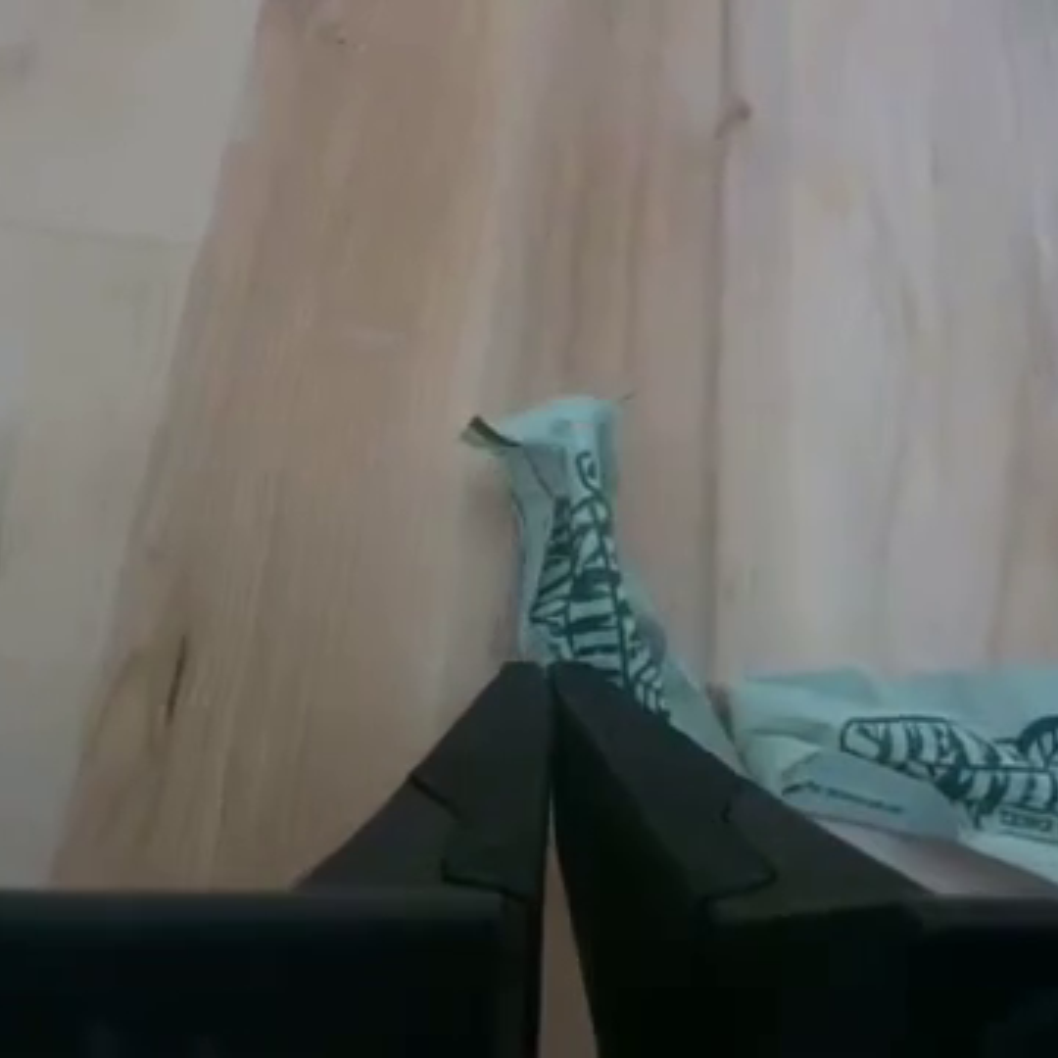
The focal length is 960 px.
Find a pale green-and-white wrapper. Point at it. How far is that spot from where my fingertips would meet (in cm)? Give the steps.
Where the fingertips would meet: pixel (548, 695), depth: about 10.9 cm
Pale green-and-white wrapper: pixel (1050, 765), depth: about 11.0 cm
Forward = object depth - fingertip depth = 11.0 - 10.9 = 0.1 cm
Right of the fingertips: about 5.9 cm
Down from the fingertips: about 0.9 cm
Straight-line distance = sqrt(forward^2 + right^2 + down^2) = sqrt(0.1^2 + 5.9^2 + 0.9^2) = 6.0 cm
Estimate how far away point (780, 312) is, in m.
0.14
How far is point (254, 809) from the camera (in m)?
0.11
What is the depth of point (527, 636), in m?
0.12
